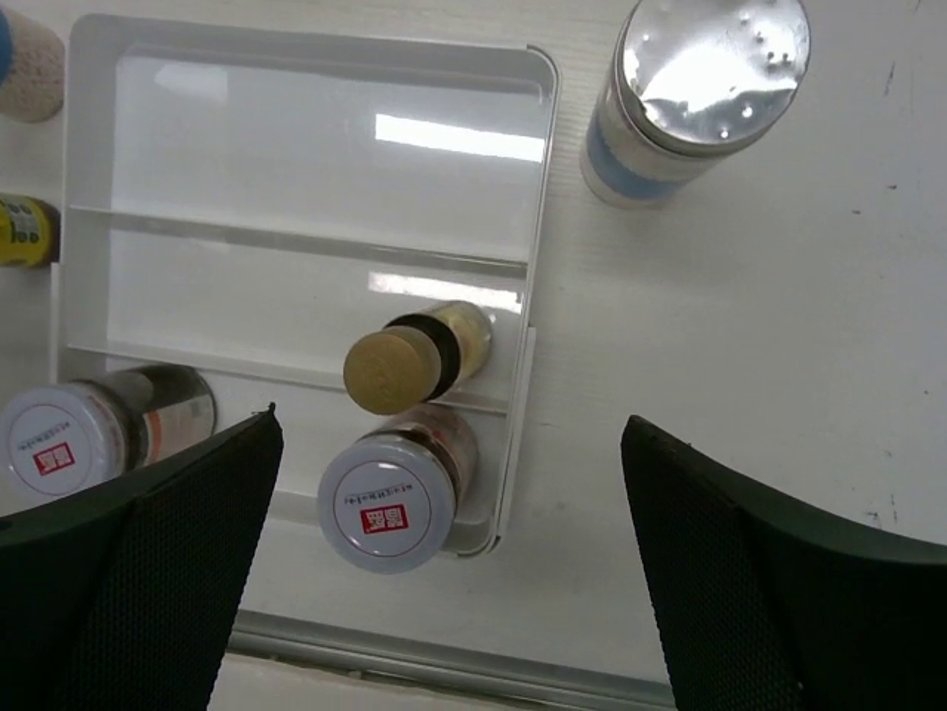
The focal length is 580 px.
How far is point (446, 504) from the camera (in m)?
0.252
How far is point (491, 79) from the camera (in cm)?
32.1
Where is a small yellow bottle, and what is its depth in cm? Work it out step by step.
Pixel: (27, 218)
Opposite edges: (30, 199), (30, 267)
Span in the image = 267 − 199 = 68 px
Actual span ≈ 4.1 cm
Distance from the camera = focal length × actual span / span in the image = 580 × 4.1 / 68 = 35.0 cm
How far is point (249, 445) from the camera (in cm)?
12.9
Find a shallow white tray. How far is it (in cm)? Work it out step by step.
Pixel: (277, 191)
Opposite edges: (279, 517), (316, 35)
Span in the image = √((316 − 279)² + (517 − 35)²) = 483 px
Actual span ≈ 27.3 cm
Distance from the camera = focal length × actual span / span in the image = 580 × 27.3 / 483 = 32.8 cm
